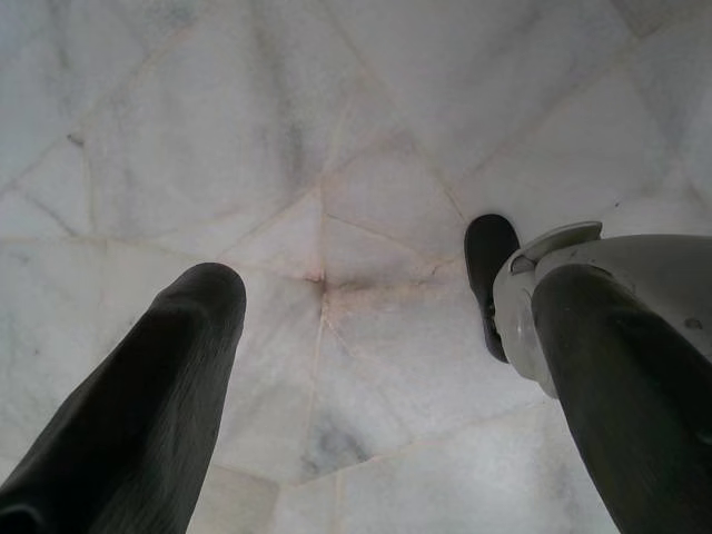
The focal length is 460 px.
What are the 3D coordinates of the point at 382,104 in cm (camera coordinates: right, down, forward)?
(3.0, -21.6, 59.8)

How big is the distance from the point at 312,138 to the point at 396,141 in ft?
0.384

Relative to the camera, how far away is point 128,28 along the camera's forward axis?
662 millimetres

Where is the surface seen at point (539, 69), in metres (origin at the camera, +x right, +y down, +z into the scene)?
(0.230, -0.251, 0.569)

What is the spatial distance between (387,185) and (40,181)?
1.835 feet

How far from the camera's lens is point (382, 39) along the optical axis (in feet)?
1.959

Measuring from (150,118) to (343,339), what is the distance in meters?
0.435

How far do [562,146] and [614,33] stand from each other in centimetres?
15.4

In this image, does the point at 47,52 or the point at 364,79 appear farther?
the point at 47,52

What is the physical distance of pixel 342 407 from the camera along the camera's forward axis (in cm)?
63.7

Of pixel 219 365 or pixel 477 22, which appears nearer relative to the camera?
pixel 219 365

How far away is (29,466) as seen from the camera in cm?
5.3

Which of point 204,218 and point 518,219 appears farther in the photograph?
point 204,218

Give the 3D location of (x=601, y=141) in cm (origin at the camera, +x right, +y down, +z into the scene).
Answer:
(30.1, -15.4, 55.3)

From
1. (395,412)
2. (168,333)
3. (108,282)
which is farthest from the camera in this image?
(108,282)

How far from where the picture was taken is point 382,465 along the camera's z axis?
0.633 metres

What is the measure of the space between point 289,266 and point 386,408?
0.795 ft

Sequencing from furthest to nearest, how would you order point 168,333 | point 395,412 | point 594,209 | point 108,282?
point 108,282
point 395,412
point 594,209
point 168,333

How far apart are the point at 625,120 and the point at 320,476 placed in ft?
2.071

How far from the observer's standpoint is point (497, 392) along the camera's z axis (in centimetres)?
59.7

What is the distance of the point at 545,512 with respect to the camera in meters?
0.602

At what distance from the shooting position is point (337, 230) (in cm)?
61.8

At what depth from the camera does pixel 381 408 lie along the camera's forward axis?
627 mm
